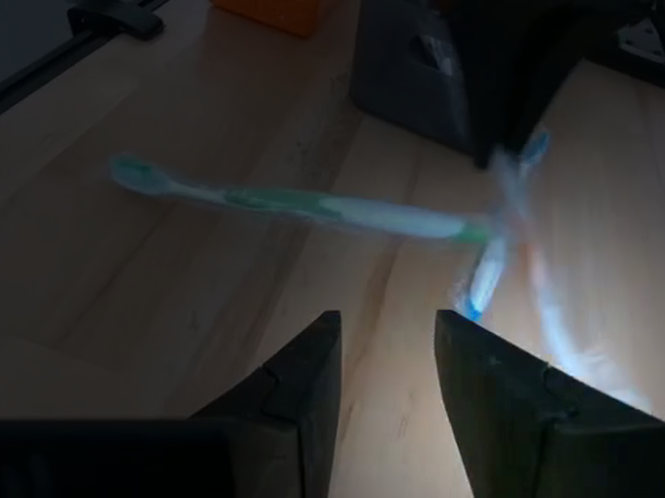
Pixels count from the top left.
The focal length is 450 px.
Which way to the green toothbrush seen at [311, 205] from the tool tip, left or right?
Left
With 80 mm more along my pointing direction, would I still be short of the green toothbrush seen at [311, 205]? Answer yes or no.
Yes
